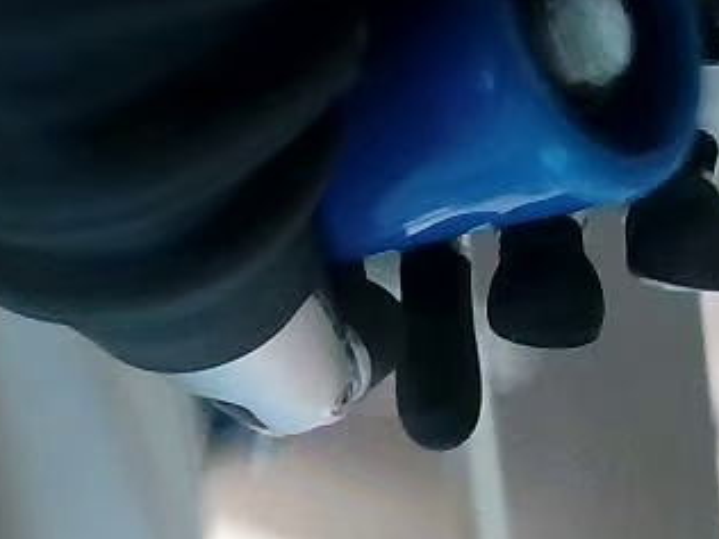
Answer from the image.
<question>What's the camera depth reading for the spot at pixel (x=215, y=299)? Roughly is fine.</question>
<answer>79 millimetres</answer>
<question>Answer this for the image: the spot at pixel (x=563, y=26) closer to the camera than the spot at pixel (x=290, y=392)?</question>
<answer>yes</answer>
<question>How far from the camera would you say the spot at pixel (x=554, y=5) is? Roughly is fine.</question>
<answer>73 millimetres</answer>
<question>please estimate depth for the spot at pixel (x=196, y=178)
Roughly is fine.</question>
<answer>61 millimetres</answer>
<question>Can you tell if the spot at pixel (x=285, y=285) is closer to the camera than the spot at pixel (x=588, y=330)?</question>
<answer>yes</answer>
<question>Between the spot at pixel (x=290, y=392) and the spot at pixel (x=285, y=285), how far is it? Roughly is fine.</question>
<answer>24 millimetres</answer>
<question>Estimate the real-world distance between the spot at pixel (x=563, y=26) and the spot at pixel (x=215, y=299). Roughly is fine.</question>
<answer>45 millimetres</answer>
